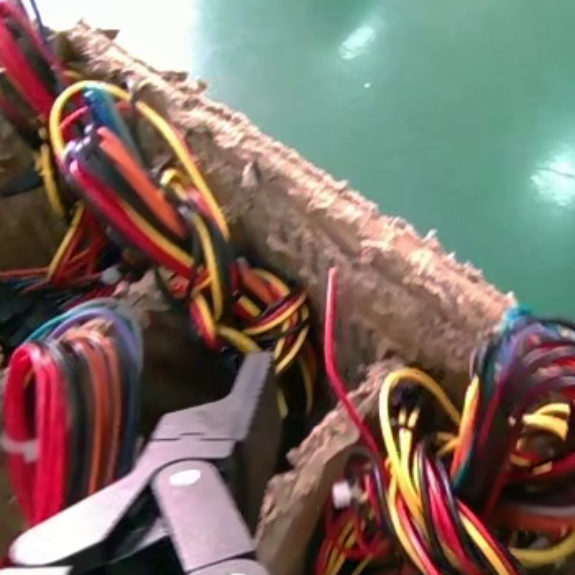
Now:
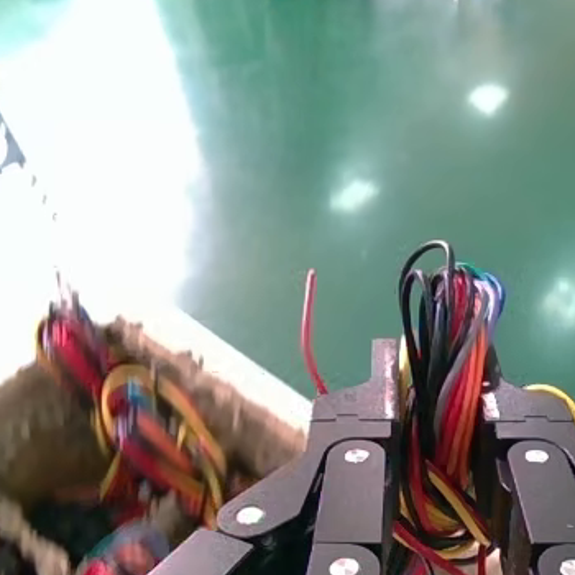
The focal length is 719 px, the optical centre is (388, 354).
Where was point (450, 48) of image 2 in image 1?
out of view
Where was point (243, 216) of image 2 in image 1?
[232, 27]
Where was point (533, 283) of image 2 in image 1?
[546, 135]
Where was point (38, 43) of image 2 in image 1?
out of view
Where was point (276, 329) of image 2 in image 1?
hidden
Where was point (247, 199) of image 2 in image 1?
[237, 9]
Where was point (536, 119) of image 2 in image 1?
out of view
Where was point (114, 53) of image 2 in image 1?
out of view
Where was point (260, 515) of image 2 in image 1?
on the gripper
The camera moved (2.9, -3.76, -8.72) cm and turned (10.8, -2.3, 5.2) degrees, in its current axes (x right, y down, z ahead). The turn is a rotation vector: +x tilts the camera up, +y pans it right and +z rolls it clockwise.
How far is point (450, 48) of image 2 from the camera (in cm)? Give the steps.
In image 1: out of view, so can't triangulate
Estimated depth ≈ 220.3 cm
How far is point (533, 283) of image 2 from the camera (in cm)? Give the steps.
In image 1: (546, 135)
Lens distortion: small
Corrected for the turn = (546, 135) rotated by (-10.8, 2.3, -5.2) degrees = (556, 261)
Parallax in x = 556 - 533 = 23 px
Pixels from centre = 556 - 388 = 168 px
Depth = (focal length × move right - pixels from centre × move ahead) / parallax = (719 × 2.9 - 168 × (-8.72)) / 23 = (2085.1 - (-1464.96)) / 23 = 3550.06 / 23 = 154.4 cm
